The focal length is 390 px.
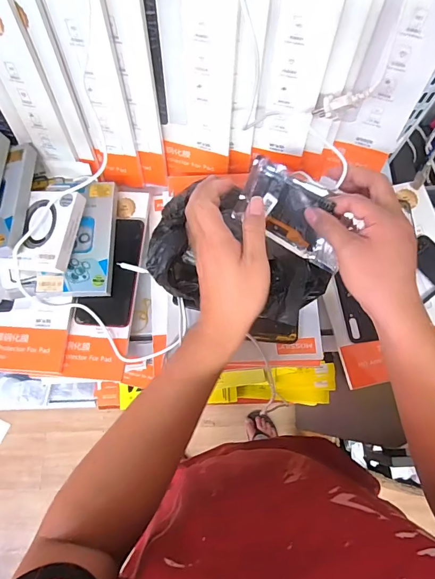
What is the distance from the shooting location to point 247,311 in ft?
1.287

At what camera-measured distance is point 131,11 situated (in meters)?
0.399

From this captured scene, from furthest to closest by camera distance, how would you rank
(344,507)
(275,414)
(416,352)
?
(275,414) > (416,352) > (344,507)

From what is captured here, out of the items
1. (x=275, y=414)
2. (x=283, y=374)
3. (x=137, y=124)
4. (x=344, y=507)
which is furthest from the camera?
(x=275, y=414)

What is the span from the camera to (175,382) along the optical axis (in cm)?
37.4

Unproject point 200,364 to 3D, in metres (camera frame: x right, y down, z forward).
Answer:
(-0.016, 0.073, 0.383)

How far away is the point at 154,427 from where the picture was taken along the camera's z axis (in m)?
0.367

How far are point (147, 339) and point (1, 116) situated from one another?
13.68 inches

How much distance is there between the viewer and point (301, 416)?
139.9 cm

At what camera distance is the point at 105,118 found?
50.1 centimetres

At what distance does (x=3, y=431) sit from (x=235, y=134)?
1386mm

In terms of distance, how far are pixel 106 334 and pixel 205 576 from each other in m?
0.317

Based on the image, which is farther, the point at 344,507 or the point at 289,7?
the point at 289,7

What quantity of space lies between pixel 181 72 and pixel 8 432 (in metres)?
1.420

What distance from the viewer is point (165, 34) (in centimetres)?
42.4

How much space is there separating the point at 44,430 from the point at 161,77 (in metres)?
1.339

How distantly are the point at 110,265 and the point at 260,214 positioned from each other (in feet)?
0.725

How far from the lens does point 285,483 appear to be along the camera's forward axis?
0.375 meters

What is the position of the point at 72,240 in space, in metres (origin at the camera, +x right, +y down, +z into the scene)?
(-0.184, -0.062, 0.495)

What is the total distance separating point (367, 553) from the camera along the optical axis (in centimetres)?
25.5

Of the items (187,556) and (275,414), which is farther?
(275,414)

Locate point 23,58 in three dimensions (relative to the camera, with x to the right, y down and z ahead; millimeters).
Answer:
(-212, -254, 428)

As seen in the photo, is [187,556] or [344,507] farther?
[344,507]
